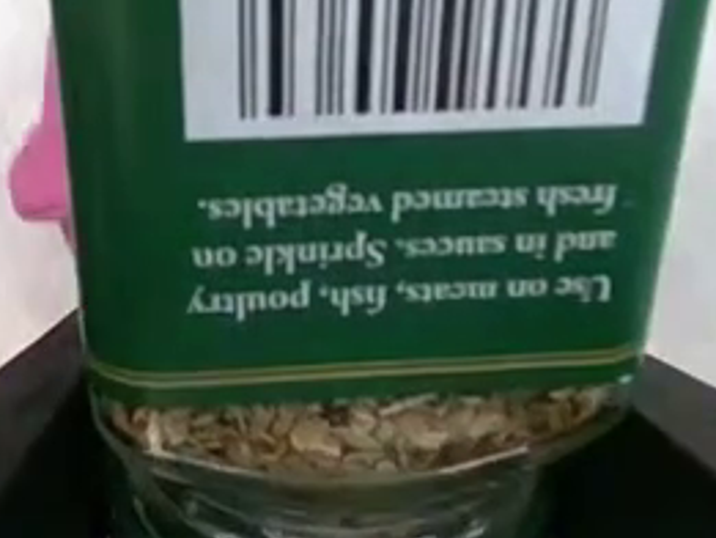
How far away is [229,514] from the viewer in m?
0.076

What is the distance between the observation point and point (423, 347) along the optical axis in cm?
7.2

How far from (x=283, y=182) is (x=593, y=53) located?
2.3cm

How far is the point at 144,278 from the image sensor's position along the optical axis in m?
0.065

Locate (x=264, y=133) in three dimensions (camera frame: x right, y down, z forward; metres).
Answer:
(-0.007, -0.010, 0.062)

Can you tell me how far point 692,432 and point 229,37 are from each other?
4.8cm

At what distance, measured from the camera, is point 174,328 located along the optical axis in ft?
0.221

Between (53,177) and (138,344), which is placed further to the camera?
(53,177)

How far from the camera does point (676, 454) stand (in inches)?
2.89

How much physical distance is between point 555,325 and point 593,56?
0.021 m

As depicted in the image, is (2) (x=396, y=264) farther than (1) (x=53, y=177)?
No

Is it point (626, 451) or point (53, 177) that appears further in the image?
point (53, 177)

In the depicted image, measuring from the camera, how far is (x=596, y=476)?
0.085 metres

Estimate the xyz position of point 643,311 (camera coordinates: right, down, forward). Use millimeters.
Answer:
(22, 3, 75)

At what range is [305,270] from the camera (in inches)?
2.64

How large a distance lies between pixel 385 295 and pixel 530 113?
0.67 inches

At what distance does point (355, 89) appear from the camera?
0.062 m

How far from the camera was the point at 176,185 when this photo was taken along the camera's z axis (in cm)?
6.3

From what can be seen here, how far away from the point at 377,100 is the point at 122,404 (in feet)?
0.103

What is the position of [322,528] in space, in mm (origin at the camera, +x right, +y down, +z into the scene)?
(-3, 21, 77)
